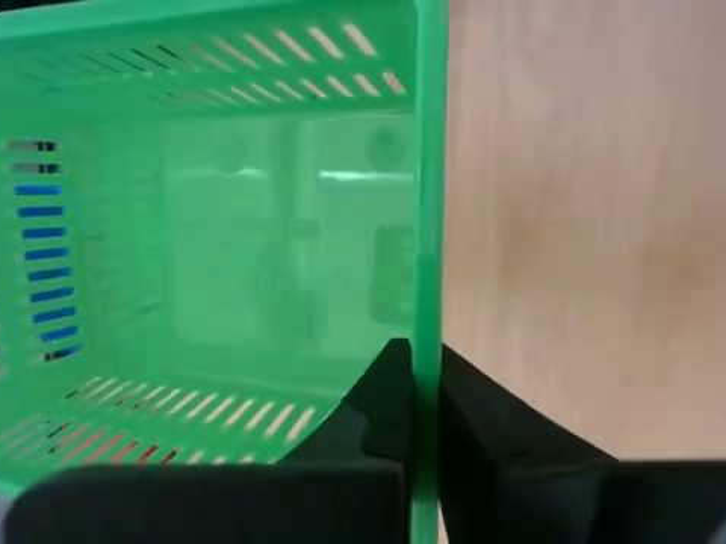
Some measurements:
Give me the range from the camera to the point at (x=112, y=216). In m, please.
~0.205 m

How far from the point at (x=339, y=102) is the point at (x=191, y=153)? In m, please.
~0.068 m

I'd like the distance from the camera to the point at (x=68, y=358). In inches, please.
~7.8 in

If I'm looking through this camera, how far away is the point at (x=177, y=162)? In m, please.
~0.194 m

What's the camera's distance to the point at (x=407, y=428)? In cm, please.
~6.5 cm

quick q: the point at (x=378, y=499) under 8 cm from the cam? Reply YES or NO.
YES

